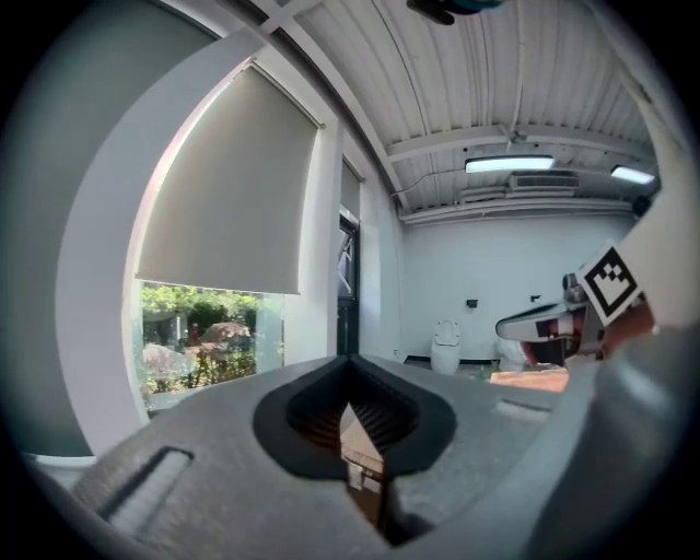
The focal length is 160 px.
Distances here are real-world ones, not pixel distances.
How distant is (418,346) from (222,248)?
3.097 meters

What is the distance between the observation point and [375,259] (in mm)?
1711

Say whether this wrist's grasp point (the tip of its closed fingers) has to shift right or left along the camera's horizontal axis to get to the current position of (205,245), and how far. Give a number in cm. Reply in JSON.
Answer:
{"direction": "left", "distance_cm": 57.7}

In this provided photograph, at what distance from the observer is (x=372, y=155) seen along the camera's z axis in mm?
1755

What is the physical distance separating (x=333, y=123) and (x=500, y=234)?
10.046ft

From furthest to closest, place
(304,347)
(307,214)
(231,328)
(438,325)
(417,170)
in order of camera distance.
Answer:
(438,325), (417,170), (307,214), (304,347), (231,328)

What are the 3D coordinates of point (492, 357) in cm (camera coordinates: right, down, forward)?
(238.3, 137.2, 206.8)

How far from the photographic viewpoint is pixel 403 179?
224.3cm

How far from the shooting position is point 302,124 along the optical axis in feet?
3.261

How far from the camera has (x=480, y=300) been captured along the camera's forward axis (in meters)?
2.326

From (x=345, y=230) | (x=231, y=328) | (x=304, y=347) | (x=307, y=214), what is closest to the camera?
(x=231, y=328)

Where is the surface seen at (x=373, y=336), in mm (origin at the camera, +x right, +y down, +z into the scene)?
(245, 630, 1621)

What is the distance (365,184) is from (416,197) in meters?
1.282

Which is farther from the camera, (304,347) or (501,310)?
(501,310)

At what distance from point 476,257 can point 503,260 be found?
49.4cm

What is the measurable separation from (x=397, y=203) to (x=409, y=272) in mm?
1277

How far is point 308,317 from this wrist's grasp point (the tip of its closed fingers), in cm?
87.3

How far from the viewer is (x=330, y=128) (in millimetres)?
1099

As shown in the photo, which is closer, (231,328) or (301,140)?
(231,328)

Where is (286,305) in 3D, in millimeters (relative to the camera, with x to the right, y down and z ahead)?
(-415, 202, 1030)

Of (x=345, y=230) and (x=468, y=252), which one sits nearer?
(x=345, y=230)

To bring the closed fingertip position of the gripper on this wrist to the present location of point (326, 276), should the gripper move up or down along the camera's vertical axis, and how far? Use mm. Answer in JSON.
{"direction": "up", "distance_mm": 47}

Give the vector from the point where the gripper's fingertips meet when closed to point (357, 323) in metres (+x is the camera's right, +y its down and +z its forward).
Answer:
(0.072, 0.460, 1.598)

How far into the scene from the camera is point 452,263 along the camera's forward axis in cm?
262.5

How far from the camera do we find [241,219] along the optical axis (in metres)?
0.663

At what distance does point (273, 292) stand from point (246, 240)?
29.6 cm

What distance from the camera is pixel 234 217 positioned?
2.081 ft
